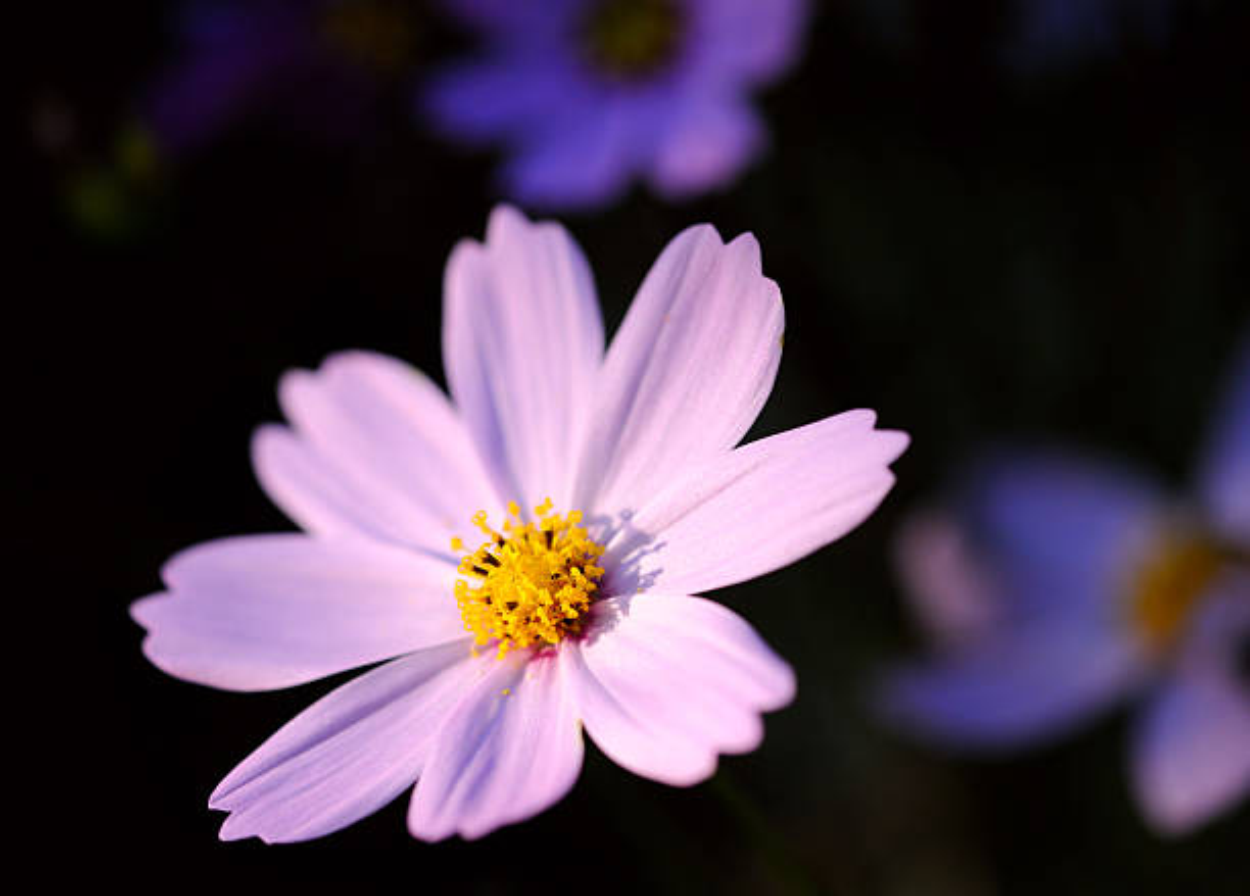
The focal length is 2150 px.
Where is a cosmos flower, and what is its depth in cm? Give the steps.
Pixel: (519, 545)
Opposite edges: (213, 797), (777, 362)
Size in pixels = √((777 − 213)² + (797 − 362)²) = 712 px
Actual size ≈ 6.4 cm
Depth = focal length × actual size ÷ size in pixels = 2150 × 6.4 ÷ 712 = 19.3 cm
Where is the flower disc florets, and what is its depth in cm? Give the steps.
Pixel: (527, 580)
Opposite edges: (470, 631), (585, 529)
Size in pixels = √((585 − 470)² + (631 − 529)²) = 154 px
Actual size ≈ 1.4 cm
Depth = focal length × actual size ÷ size in pixels = 2150 × 1.4 ÷ 154 = 19.5 cm
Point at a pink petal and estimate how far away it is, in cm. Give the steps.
Pixel: (295, 609)
Opposite edges: (139, 621), (450, 596)
Size in pixels = √((450 − 139)² + (621 − 596)²) = 312 px
Actual size ≈ 2.9 cm
Depth = focal length × actual size ÷ size in pixels = 2150 × 2.9 ÷ 312 = 20.0 cm
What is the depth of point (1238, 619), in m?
0.260
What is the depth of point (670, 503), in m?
0.186
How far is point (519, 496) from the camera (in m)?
0.204
